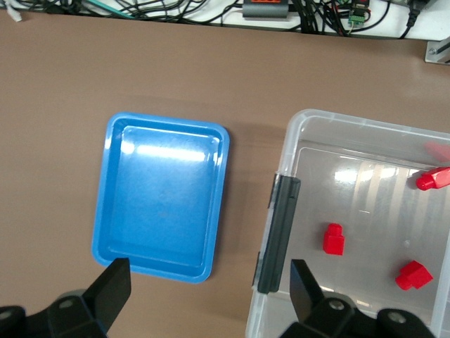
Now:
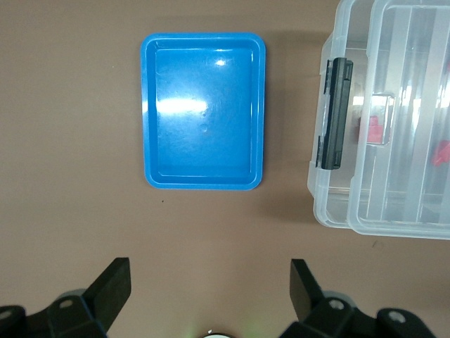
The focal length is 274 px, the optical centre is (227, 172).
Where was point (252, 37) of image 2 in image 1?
[216, 128]
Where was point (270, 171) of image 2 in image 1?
[223, 265]
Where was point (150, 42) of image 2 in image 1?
[118, 119]
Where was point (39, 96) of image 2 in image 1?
[8, 153]
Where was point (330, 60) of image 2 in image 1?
[277, 175]
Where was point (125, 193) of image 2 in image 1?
[72, 263]
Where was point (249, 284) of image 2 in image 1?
out of view
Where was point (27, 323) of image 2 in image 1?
on the gripper
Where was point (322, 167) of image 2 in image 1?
[258, 288]
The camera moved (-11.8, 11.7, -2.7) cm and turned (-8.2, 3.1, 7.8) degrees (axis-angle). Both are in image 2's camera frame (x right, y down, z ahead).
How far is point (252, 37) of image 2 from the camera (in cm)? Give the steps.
Same point in image 1: (216, 128)
Lens distortion: small
Corrected for the turn = (216, 128) rotated by (8.2, -3.1, -7.8) degrees = (192, 89)
Shift in x = 192 - 252 = -60 px
Pixels from centre = 192 - 227 = -35 px
Depth = (focal length * move right - pixels from centre * move ahead) / shift = (274 * (-11.8) - (-35) * (-2.7)) / (-60) = (-3233.2 - 94.5) / (-60) = -3327.7 / (-60) = 55.5 cm
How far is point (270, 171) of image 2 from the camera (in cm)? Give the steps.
Same point in image 1: (223, 265)
Lens distortion: small
Corrected for the turn = (223, 265) rotated by (8.2, -3.1, -7.8) degrees = (218, 224)
Shift in y = 224 - 171 = 53 px
Pixels from centre = 224 - 172 = 52 px
Depth = (focal length * move down - pixels from centre * move ahead) / shift = (274 * 11.7 - 52 * (-2.7)) / 53 = (3205.8 - (-140.4)) / 53 = 3346.2 / 53 = 63.1 cm
